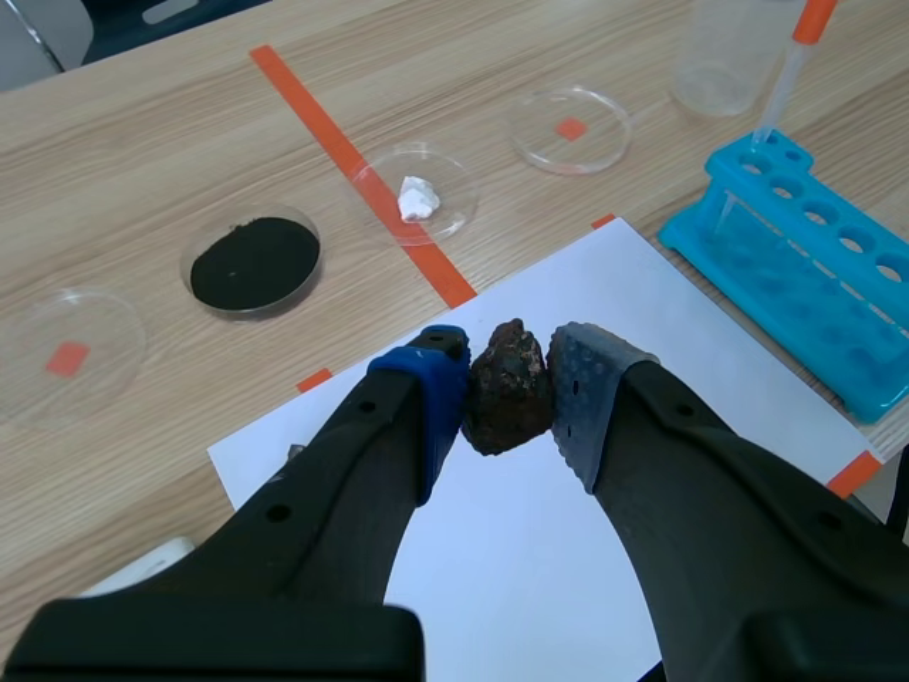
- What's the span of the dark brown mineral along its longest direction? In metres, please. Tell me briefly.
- Somewhere around 0.030 m.
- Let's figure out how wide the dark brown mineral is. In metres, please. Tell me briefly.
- About 0.020 m, judging by the image.
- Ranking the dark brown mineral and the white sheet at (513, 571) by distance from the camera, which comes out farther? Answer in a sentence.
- The white sheet is the more distant one.
